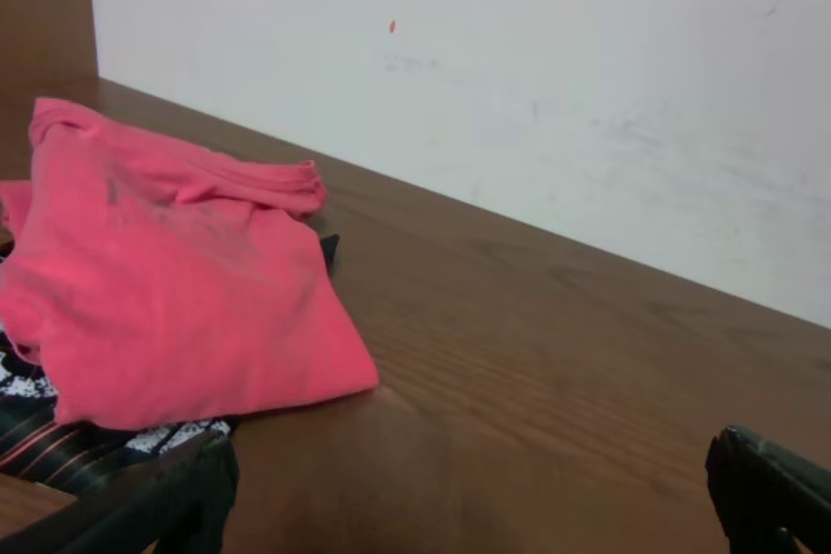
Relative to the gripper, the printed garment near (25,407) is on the left.
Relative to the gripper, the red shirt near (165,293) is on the left.
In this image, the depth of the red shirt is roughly 0.241 m.
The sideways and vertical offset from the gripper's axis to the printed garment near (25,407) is 0.197 m left and 0.074 m down.
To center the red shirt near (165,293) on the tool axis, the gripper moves 0.150 m left and 0.040 m down.
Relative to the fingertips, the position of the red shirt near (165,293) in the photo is higher.
